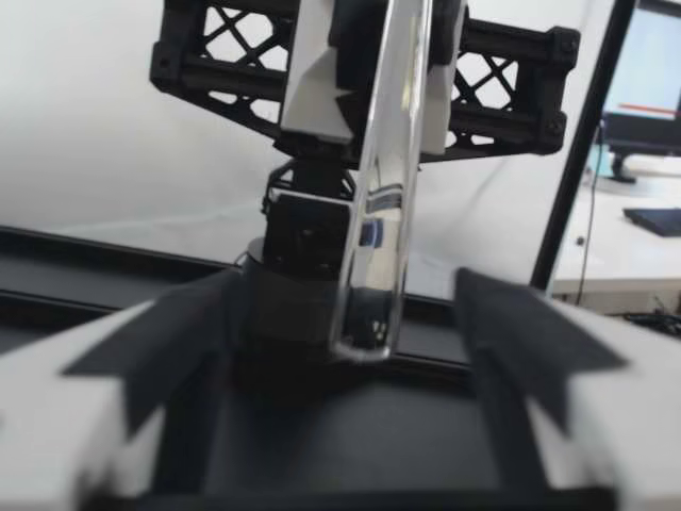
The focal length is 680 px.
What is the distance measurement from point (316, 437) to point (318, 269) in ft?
0.506

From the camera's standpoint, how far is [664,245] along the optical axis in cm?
130.3

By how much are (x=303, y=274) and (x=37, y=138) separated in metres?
0.418

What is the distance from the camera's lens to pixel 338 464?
0.553 m

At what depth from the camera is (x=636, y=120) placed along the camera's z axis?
5.716ft

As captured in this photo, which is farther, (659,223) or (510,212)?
(659,223)

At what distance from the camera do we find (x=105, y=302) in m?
0.725

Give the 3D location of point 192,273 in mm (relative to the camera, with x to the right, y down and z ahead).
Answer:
(-206, 26, 828)

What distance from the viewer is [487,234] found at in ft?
3.012

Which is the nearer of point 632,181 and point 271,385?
point 271,385

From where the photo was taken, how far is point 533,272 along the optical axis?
3.011ft

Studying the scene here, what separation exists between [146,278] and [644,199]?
1253mm

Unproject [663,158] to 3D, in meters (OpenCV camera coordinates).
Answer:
(0.795, -0.247, 1.787)

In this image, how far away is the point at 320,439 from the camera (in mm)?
580

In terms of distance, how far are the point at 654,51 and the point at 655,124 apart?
203 millimetres

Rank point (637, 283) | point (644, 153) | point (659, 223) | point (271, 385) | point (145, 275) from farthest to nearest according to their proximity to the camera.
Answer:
1. point (644, 153)
2. point (659, 223)
3. point (637, 283)
4. point (145, 275)
5. point (271, 385)

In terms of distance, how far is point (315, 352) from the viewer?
667 millimetres

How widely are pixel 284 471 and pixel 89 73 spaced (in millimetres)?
541

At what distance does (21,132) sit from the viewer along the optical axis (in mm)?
819

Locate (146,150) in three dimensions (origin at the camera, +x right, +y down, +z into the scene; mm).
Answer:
(-271, -127, 854)

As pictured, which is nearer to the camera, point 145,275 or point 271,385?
point 271,385

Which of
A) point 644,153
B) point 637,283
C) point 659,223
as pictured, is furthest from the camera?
point 644,153

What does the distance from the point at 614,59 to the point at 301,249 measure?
460 mm
